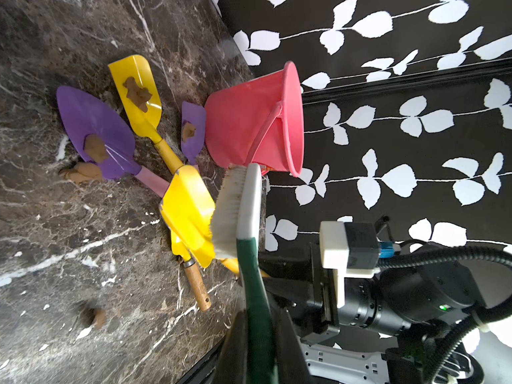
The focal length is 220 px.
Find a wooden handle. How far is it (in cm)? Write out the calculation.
Position in the image: (193, 276)
Edge pixels: (190, 266), (207, 309)
Size in pixels = √((207 − 190)² + (309 − 266)²) = 46 px
True size ≈ 7.8 cm
Distance = focal length × true size ÷ size in pixels = 220 × 7.8 ÷ 46 = 37.3 cm
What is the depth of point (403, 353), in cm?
27.2
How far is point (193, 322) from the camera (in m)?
0.419
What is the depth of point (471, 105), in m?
0.734
